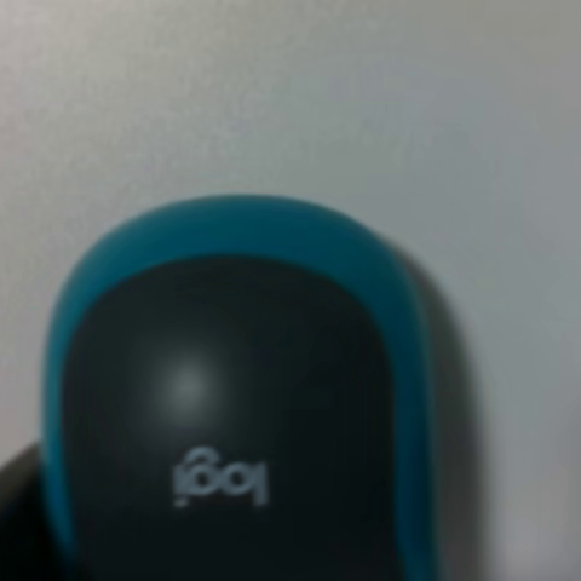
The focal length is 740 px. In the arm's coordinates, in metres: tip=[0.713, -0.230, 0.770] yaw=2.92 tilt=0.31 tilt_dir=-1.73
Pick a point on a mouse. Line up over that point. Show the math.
Mouse: pixel (237, 401)
Spot straight below the gripper: (345, 474)
Error right in the image ≈ -0.014 m
Error up in the image ≈ 0.020 m
Image right, in the arm's axes = (cos(yaw), sin(yaw)) = (cos(2.92), sin(2.92)) = (-0.976, 0.220)
Image up, in the arm's axes = (-sin(yaw), cos(yaw)) = (-0.220, -0.976)
Move = error right × image right + error up × image up = -0.014 × (-0.976, 0.220) + 0.020 × (-0.220, -0.976) = (0.009, -0.023) m
Goal = tip + move = (0.713, -0.230) + (0.009, -0.023) = (0.722, -0.253) m
Length of the move = √(0.009² + (-0.023)²) = 0.025 m
Lined up before moving (within 0.02 m)? 0.025 ≥ 0.02, so no
